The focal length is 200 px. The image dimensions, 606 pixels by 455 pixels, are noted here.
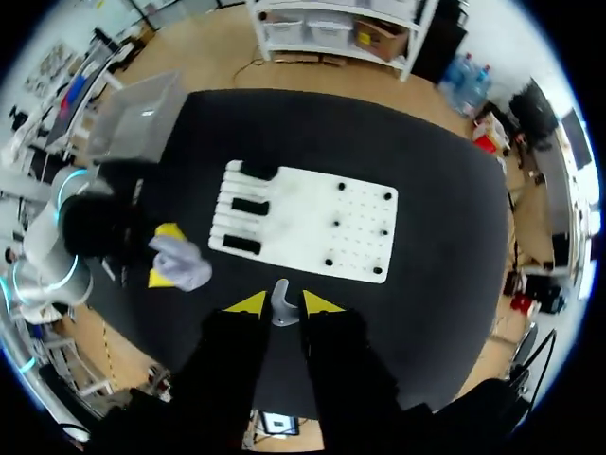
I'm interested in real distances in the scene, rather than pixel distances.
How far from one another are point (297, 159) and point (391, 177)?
0.547ft

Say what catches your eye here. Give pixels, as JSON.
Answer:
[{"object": "small pale earbud", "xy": [280, 308]}]

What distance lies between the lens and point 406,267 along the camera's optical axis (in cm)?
29.1

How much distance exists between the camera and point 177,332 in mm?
311

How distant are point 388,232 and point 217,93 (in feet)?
1.513

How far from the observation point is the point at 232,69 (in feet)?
4.273

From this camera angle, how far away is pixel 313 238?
30.6 cm

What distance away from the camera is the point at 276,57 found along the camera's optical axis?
1242 mm

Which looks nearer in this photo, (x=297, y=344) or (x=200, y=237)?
(x=297, y=344)

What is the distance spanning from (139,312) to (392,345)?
528 millimetres

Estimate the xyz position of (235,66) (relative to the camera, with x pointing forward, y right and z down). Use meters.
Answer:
(1.305, -0.484, -1.336)

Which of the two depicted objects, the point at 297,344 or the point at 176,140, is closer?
the point at 297,344

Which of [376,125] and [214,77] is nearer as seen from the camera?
[376,125]

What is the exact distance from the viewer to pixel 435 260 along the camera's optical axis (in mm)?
286

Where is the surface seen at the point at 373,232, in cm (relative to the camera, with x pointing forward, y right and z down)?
(29.8, 13.0, 1.8)

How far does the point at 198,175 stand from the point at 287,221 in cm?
19.5

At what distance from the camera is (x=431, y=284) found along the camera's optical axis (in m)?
0.281

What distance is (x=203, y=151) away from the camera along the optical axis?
0.354 metres
